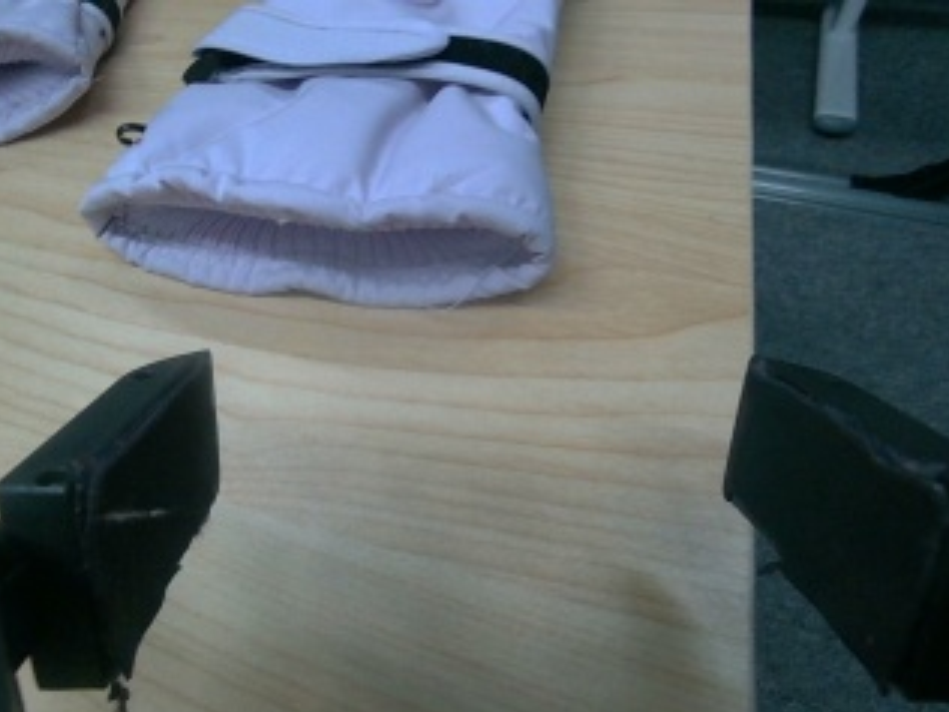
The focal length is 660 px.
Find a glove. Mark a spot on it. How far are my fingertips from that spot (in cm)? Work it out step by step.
Where the fingertips would meet: at (459, 398), depth ≈ 11.2 cm
Glove: at (331, 175), depth ≈ 14.1 cm
Forward = object depth - fingertip depth = 14.1 - 11.2 = 2.9 cm
Right of the fingertips ≈ -2.5 cm
Down from the fingertips ≈ -4.6 cm
Total distance = √(forward² + right² + down²) = √(2.9² + (-2.5)² + (-4.6)²) = 6.0 cm
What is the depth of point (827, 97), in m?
1.217
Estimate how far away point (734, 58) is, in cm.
22.8
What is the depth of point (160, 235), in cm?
16.8
